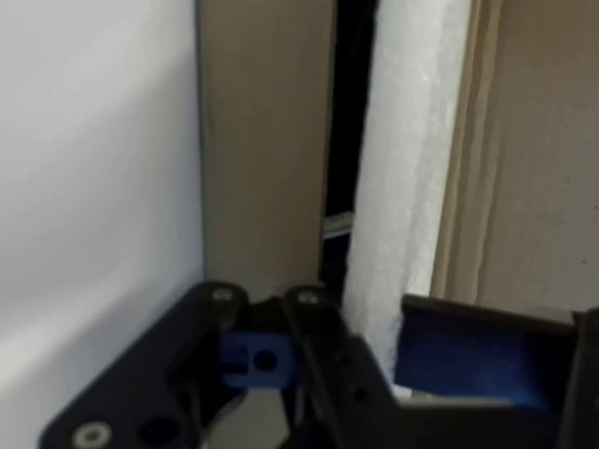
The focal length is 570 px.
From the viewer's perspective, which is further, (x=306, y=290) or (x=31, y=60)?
(x=306, y=290)

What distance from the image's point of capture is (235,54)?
143 millimetres

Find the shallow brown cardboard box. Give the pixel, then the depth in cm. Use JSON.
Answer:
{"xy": [261, 109], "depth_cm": 14.5}

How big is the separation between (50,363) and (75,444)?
0.162 feet

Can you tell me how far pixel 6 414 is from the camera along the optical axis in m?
0.119

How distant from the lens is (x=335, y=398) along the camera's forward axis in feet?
0.292

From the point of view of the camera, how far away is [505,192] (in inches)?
10.30

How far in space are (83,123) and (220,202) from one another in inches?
1.91

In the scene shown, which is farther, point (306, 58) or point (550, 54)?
point (550, 54)

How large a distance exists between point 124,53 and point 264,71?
35 mm

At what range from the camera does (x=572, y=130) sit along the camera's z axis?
24.2cm

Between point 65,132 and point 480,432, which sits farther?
point 65,132

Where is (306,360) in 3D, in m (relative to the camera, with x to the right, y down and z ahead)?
(0.001, 0.024, 0.102)

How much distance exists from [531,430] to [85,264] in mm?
97

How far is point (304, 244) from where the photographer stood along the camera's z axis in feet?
0.499

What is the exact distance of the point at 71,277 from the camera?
0.415 ft

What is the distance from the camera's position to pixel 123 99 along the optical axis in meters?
0.129

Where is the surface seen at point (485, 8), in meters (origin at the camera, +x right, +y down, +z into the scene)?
(0.077, -0.091, 0.242)
